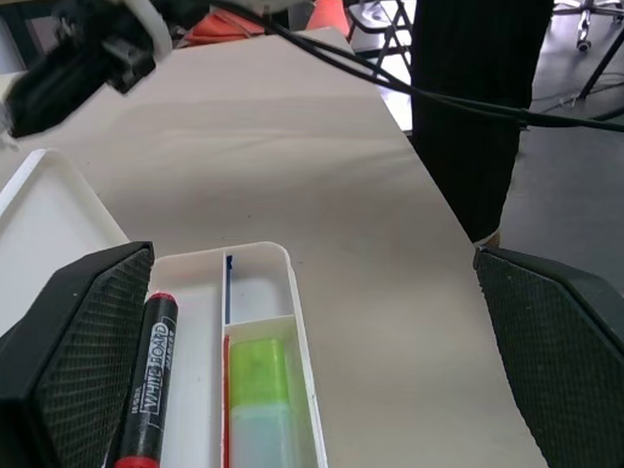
| far object the spot at <23, 213> vs the spot at <302, 141> | The spot at <302, 141> |
| measured depth of the spot at <422, 258> | 10.9 inches |
| distance from camera to the spot at <236, 13> | 12.8 inches |
| range to the spot at <378, 440> | 7.6 inches |
| the spot at <62, 246> → the spot at <302, 141> length | 9.2 inches |
| the spot at <319, 434> distance from lens | 7.5 inches |
